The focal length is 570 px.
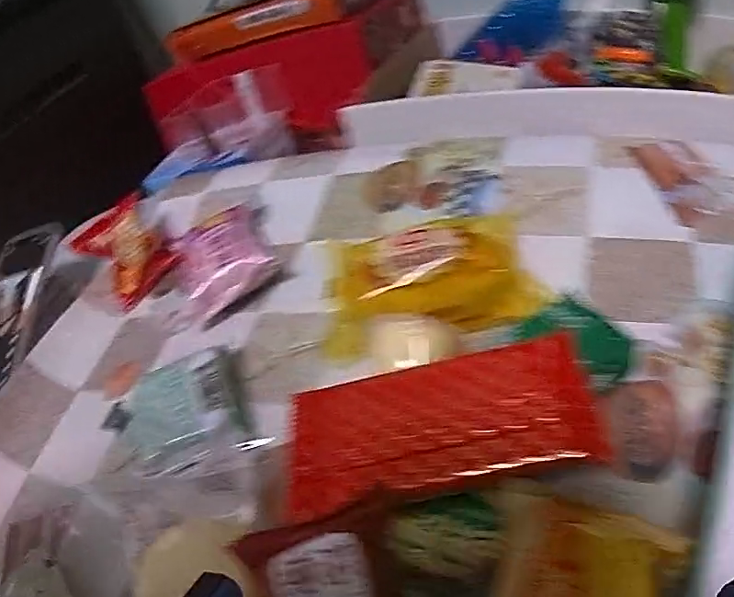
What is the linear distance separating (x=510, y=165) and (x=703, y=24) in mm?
424

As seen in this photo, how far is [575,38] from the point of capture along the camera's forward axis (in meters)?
0.58

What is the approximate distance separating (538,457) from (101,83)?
27.03 inches

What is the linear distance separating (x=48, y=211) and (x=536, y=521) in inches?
24.56

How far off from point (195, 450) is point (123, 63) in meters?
0.60

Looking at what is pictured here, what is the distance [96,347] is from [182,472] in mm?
161

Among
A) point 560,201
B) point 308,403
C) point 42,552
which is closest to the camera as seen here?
point 308,403

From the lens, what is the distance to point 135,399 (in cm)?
26.9

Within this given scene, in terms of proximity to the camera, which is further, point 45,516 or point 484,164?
point 484,164

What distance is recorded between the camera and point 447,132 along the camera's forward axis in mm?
444

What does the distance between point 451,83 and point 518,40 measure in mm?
134

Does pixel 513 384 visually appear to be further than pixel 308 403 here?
No

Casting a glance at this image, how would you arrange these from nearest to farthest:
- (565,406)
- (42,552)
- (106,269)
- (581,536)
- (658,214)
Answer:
(581,536)
(565,406)
(42,552)
(658,214)
(106,269)

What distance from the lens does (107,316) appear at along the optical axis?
39.6cm

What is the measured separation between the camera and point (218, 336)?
0.33 m

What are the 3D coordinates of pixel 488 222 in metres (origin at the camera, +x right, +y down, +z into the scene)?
(0.060, -0.039, 0.280)

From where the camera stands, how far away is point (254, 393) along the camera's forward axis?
28.7 centimetres

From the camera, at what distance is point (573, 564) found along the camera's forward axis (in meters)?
0.14

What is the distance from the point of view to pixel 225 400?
0.25 meters

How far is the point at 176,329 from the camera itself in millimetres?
354

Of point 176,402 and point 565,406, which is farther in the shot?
point 176,402

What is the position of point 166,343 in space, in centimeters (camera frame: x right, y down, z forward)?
(-12.9, 2.4, 34.7)

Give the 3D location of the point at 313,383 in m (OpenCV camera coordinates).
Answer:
(-0.027, 0.041, 0.280)
